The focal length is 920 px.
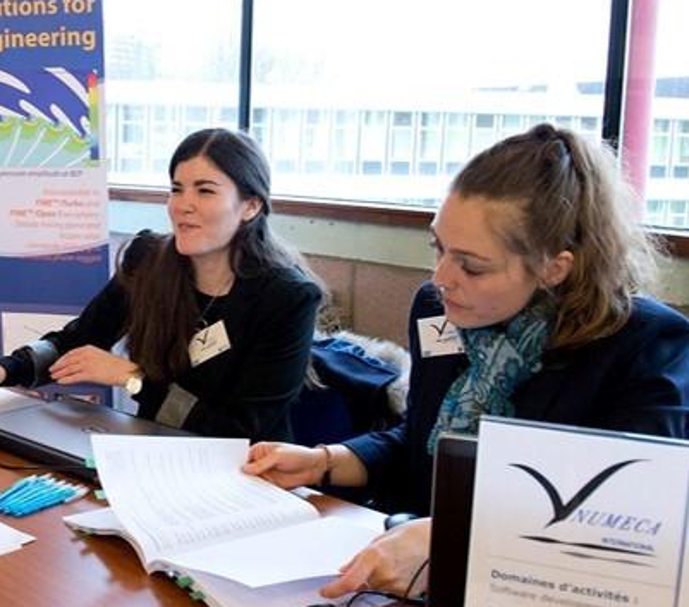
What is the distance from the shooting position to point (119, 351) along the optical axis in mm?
2283

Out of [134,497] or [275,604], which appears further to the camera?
[134,497]

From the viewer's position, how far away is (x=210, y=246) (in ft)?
6.85

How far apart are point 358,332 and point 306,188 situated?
1.96 ft

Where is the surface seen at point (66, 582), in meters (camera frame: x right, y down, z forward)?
(-0.35, 0.35, 1.15)

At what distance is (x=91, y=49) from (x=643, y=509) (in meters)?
2.33

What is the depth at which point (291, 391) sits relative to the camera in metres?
2.02

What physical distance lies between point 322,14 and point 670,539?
2624 millimetres

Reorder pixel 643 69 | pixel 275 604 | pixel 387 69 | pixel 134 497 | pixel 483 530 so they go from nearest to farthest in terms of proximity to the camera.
pixel 483 530 < pixel 275 604 < pixel 134 497 < pixel 643 69 < pixel 387 69

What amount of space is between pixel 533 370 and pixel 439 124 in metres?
1.67

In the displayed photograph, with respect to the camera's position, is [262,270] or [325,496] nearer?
[325,496]

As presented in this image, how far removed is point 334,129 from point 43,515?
207 cm

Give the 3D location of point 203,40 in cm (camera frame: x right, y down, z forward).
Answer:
(-53, -99, 341)

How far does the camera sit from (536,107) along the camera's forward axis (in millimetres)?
2708

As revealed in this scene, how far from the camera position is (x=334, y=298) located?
3006mm

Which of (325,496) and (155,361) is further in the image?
(155,361)

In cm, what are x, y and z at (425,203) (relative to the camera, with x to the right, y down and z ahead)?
(25, -31, 292)

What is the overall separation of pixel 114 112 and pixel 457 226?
2.66 meters

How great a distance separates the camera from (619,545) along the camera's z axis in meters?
0.79

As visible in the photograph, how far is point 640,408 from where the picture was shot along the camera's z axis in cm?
127

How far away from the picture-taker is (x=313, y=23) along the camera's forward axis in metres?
3.12

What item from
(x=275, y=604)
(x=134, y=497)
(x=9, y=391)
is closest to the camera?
(x=275, y=604)

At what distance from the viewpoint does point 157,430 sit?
1.72m
